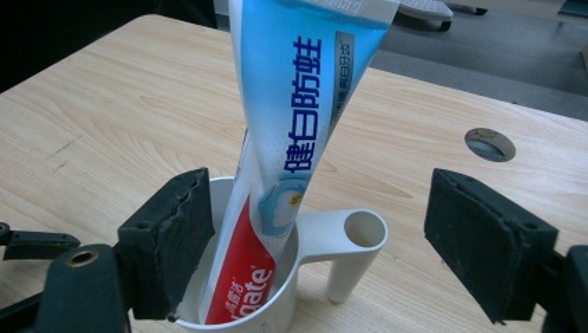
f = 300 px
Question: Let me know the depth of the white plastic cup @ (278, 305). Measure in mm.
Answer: 126 mm.

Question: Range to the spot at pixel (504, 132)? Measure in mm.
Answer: 326 mm.

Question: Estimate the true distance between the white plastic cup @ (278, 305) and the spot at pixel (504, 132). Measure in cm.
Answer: 32.4 cm.

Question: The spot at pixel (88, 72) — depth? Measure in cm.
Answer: 39.4 cm.

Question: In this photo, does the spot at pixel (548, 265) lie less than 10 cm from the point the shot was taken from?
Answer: Yep.

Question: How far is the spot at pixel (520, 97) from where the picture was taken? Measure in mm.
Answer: 1317 mm.

